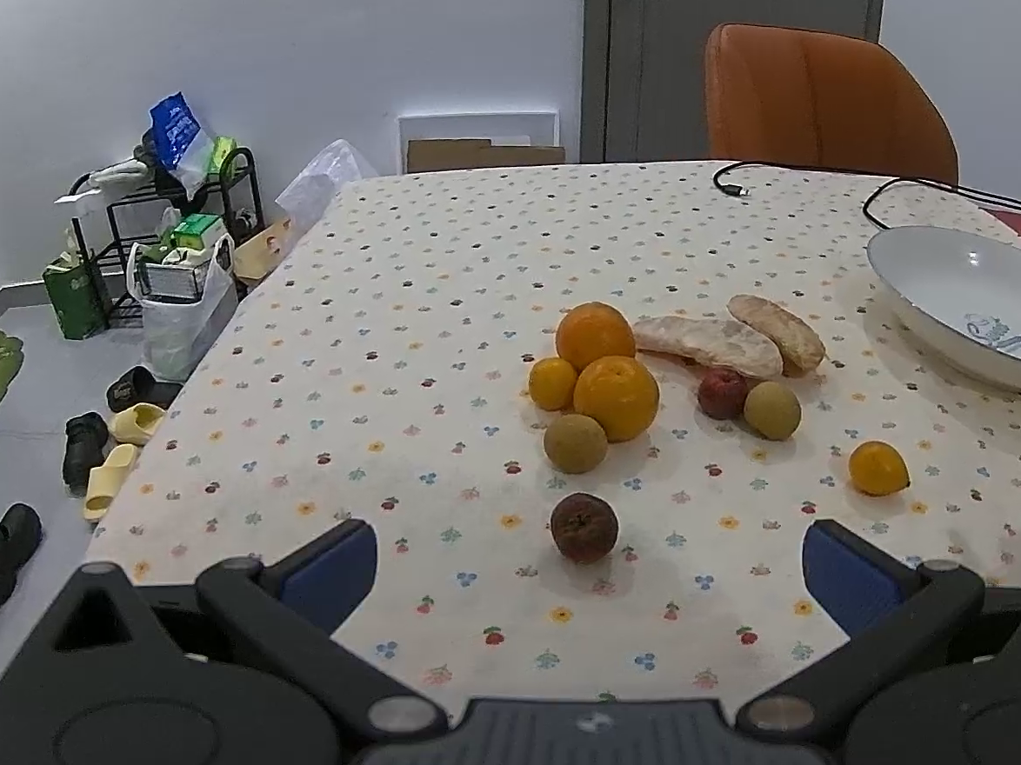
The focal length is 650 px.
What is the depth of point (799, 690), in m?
0.064
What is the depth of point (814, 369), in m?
0.363
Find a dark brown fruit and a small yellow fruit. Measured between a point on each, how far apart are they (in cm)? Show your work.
Dark brown fruit: at (583, 519), depth ≈ 24.0 cm
Small yellow fruit: at (877, 472), depth ≈ 27.0 cm
Offset in the image plane ≈ 13.2 cm
Depth offset = 27.0 - 24.0 = 3.0 cm
Total distance = √(offset in the image plane² + depth offset²) = √(13.2² + 3.0²) = 13.5 cm
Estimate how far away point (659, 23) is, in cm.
164.6
